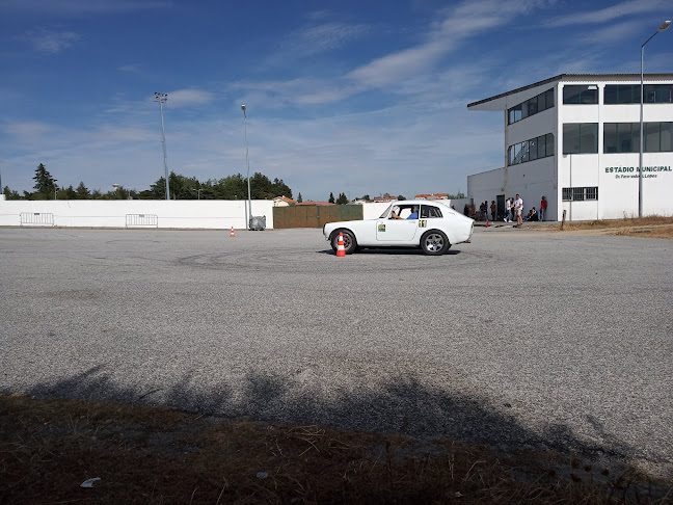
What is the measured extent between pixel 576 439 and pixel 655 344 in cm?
260

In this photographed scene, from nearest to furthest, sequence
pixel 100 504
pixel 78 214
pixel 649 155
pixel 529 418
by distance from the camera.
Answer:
pixel 100 504, pixel 529 418, pixel 649 155, pixel 78 214

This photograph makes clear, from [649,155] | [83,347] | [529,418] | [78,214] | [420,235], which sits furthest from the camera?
[78,214]

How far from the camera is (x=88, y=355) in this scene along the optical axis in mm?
4647

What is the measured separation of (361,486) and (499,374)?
2121 millimetres

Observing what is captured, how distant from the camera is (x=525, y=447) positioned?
2821 millimetres

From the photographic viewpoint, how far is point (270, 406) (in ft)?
11.2

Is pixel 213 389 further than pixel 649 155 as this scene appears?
No

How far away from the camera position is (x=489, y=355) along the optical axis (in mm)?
4592

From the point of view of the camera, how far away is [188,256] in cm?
1461

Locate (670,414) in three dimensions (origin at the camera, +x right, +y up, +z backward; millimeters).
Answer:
(2181, -1055, -3269)

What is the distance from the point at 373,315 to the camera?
6378mm

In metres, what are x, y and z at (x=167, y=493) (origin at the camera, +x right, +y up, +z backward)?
(-0.78, -1.11, -2.32)

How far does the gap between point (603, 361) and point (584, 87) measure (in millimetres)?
36883

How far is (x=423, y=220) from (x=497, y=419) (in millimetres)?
11319

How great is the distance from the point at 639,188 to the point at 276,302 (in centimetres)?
3389

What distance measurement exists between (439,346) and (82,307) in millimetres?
4984

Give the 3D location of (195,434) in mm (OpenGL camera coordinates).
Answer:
(-826, -1071, -2942)

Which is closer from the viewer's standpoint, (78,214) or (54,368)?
(54,368)

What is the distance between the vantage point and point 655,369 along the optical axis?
4.14 meters

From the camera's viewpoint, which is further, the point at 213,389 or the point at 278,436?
the point at 213,389

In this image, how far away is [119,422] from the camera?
10.2 feet

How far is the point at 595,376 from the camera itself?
3992 mm
